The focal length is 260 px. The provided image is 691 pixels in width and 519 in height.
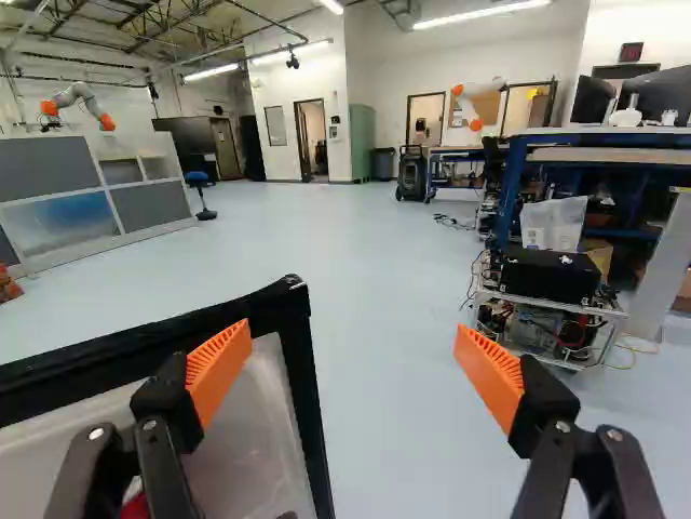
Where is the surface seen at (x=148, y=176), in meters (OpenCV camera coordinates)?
(-2.575, -1.151, 3.172)

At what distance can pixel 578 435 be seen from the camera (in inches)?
4.01

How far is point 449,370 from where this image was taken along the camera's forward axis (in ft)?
3.932

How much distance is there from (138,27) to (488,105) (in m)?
8.965

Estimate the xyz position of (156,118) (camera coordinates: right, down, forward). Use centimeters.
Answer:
(-589.3, -445.5, 749.6)

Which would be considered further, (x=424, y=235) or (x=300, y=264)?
(x=424, y=235)

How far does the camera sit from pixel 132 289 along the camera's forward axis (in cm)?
205.1

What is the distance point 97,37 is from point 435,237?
30.513ft

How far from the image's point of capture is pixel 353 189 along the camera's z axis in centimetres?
666.7

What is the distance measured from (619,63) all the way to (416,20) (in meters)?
4.396

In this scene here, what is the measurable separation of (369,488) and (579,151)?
2.074 meters

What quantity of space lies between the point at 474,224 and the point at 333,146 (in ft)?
17.027

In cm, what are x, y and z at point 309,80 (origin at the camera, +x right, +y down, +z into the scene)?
(-122.7, -498.5, 677.2)

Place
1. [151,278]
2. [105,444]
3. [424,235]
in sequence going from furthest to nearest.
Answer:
1. [424,235]
2. [151,278]
3. [105,444]

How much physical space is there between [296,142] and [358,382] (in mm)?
7986

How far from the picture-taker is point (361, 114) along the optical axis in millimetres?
6974

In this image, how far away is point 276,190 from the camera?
6886 mm

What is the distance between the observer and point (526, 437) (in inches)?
4.33

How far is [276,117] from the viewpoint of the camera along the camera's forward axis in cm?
762.8

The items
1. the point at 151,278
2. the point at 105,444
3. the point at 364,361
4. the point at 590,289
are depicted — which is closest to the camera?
the point at 105,444

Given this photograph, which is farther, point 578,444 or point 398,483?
point 398,483

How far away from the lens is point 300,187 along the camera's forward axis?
7351 millimetres

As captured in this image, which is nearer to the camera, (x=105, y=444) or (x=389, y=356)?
(x=105, y=444)
